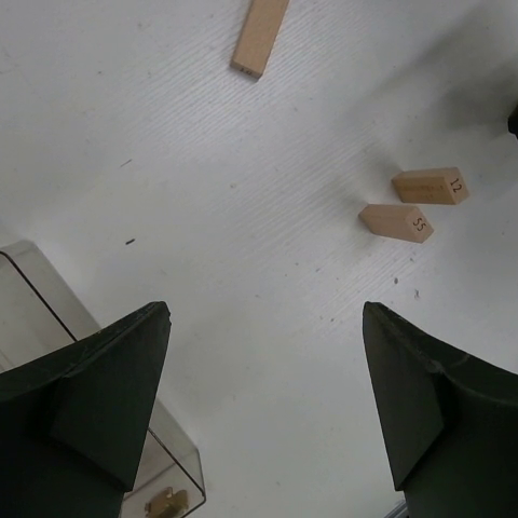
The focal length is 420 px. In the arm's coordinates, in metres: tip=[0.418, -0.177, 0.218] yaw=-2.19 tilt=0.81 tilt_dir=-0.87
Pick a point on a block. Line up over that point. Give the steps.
Block: pixel (399, 221)
Where the gripper would land: (209, 257)
Gap right in the picture ≈ 0.133 m
Gap up in the picture ≈ 0.029 m
Picture right, in the arm's axes = (cos(yaw), sin(yaw)) = (cos(-2.19), sin(-2.19)) = (-0.580, -0.814)
Picture up, in the arm's axes = (-sin(yaw), cos(yaw)) = (0.814, -0.580)
Move = gap right × picture right + gap up × picture up = 0.133 × (-0.580, -0.814) + 0.029 × (0.814, -0.580) = (-0.054, -0.125) m
Target = tip + move = (0.418, -0.177) + (-0.054, -0.125) = (0.364, -0.302) m
Distance to move = √((-0.054)² + (-0.125)²) = 0.136 m
Lined up to begin with (within 0.02 m)? 0.136 ≥ 0.02, so no
